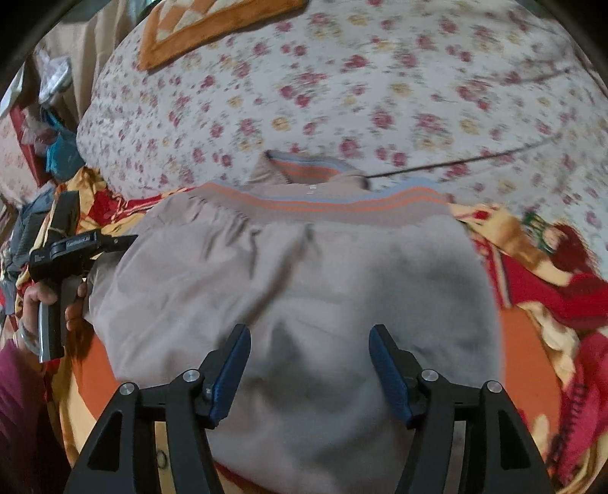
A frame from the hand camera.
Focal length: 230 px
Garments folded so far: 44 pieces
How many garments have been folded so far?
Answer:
44 pieces
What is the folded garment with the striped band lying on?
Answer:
It is lying on a patterned, multicoloured cloth.
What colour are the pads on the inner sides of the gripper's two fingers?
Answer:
The pads are blue.
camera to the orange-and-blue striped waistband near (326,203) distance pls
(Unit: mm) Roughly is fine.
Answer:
254
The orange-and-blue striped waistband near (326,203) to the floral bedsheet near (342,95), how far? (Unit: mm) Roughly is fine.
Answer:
165
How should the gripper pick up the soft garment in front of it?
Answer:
Pinch the fabric gently, without snagging it.
